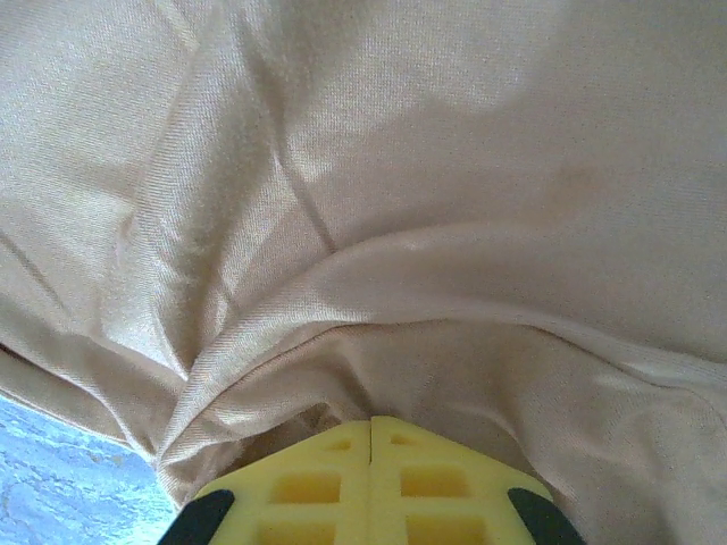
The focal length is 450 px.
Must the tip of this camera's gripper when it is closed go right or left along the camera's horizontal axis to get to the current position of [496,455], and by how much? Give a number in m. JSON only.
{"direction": "right", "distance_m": 0.029}

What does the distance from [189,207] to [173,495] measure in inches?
2.88

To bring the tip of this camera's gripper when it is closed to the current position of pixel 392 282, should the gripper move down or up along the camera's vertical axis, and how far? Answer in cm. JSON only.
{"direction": "up", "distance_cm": 3.4}

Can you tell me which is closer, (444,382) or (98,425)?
(444,382)

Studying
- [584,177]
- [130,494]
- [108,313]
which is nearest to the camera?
[584,177]

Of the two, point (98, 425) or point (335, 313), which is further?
point (98, 425)

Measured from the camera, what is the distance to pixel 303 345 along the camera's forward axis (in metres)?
0.096

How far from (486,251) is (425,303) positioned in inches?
0.63

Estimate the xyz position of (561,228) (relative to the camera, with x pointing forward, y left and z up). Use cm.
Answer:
(8.3, -3.7, 0.8)

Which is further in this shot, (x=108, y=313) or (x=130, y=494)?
(x=130, y=494)

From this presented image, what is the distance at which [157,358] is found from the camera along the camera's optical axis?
108mm

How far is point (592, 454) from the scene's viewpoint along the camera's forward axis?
0.315ft

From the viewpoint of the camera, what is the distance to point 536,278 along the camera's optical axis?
0.088 metres

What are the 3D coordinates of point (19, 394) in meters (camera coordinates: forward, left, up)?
(0.116, 0.091, -0.032)

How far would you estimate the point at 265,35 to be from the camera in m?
0.078

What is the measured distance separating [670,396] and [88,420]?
0.143 metres

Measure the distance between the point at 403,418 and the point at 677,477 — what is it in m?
0.061

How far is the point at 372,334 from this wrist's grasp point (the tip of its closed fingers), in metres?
0.022

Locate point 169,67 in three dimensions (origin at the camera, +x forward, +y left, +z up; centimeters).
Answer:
(8.3, 3.7, 3.9)

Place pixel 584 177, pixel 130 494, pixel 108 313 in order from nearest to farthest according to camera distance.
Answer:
pixel 584 177 → pixel 108 313 → pixel 130 494

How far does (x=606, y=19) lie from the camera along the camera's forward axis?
69 millimetres

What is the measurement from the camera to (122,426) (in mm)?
116

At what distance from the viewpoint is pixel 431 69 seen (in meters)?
0.076

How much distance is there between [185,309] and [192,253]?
0.014m

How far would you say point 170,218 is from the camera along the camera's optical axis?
0.091 metres

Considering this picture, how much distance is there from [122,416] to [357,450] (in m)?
0.074

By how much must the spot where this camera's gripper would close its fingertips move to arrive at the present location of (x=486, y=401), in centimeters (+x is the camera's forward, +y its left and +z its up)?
(0.5, -2.6, 0.7)
